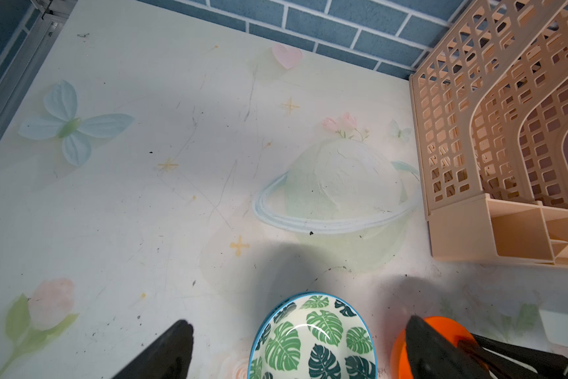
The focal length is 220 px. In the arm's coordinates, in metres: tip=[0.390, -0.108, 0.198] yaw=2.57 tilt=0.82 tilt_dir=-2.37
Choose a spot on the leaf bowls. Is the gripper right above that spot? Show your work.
Leaf bowls: pixel (314, 339)
Where the gripper would land: (262, 287)
Gap right in the image ≈ 0.058 m
Gap up in the image ≈ -0.049 m
Image right, in the arm's axes = (cos(yaw), sin(yaw)) = (cos(2.57), sin(2.57)) = (-0.841, 0.541)
Image up, in the arm's axes = (-sin(yaw), cos(yaw)) = (-0.541, -0.841)
Move = gap right × image right + gap up × image up = 0.058 × (-0.841, 0.541) + (-0.049) × (-0.541, -0.841) = (-0.022, 0.073) m
New position = tip + move = (0.390, -0.108) + (-0.022, 0.073) = (0.368, -0.035) m
Distance to move = √((-0.022)² + 0.073²) = 0.076 m
Lined up (within 0.02 m)? 0.076 ≥ 0.02, so no
